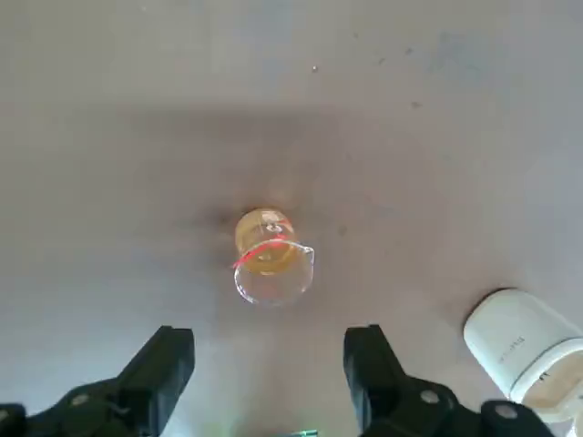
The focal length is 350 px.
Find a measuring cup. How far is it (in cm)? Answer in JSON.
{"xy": [274, 268], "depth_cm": 40.5}
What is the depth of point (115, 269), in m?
0.42
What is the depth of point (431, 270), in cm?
50.1
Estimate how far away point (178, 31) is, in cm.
33.0
